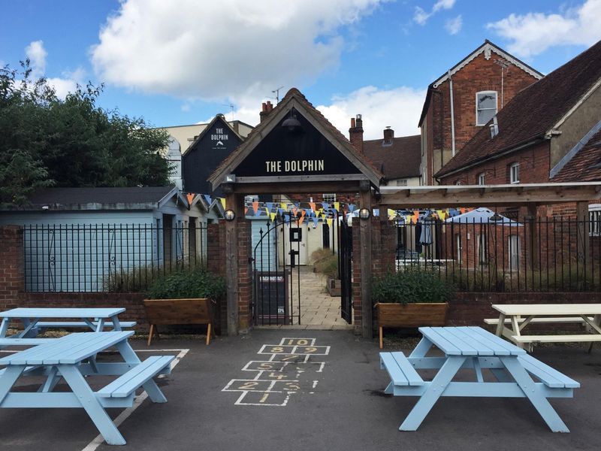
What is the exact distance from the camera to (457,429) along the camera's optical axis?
182 inches

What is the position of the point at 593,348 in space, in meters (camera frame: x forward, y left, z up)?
(7.68, -4.50, -1.88)

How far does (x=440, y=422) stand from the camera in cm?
480

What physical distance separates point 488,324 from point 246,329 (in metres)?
3.98

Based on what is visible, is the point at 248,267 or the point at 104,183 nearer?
the point at 248,267

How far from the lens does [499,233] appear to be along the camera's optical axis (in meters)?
17.0

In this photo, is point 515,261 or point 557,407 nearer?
point 557,407

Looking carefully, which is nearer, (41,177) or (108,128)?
(41,177)

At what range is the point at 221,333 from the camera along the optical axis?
28.5ft

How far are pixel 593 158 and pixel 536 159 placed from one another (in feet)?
6.51

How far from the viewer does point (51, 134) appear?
52.5 ft

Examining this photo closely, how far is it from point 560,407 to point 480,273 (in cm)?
395

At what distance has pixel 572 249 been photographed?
38.7 feet

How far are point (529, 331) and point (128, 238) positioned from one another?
9.33m

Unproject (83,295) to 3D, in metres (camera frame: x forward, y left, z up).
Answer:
(9.03, 3.92, -1.25)

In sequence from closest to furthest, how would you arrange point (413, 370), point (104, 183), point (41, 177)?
point (413, 370) < point (41, 177) < point (104, 183)

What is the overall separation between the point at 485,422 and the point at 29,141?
14518mm

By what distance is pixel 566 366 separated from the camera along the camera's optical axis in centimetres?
675

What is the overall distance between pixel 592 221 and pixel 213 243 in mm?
6541

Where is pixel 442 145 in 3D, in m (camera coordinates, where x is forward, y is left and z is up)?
(25.42, -7.19, 4.06)

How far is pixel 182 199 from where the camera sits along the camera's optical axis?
15031 mm

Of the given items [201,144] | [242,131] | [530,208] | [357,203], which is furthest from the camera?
[242,131]

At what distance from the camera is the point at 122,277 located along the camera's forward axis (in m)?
9.30
